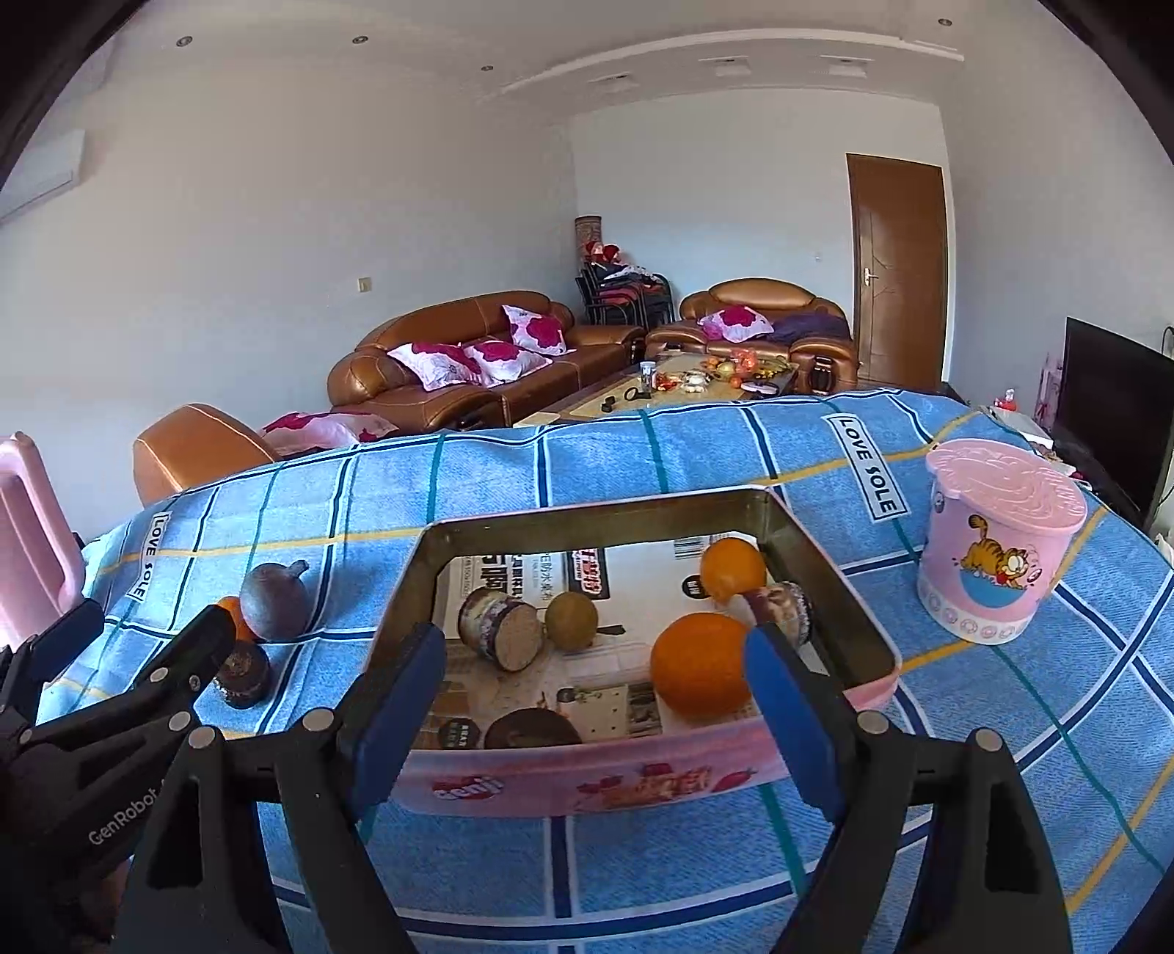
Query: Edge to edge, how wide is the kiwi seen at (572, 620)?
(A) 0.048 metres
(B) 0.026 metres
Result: (B)
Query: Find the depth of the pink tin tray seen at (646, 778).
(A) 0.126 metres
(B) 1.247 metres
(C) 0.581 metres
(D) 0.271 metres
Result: (A)
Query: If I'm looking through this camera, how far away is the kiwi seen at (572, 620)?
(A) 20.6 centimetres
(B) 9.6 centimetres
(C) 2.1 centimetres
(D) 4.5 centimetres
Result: (A)
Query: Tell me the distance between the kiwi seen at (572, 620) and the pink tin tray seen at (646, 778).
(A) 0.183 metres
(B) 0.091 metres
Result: (B)
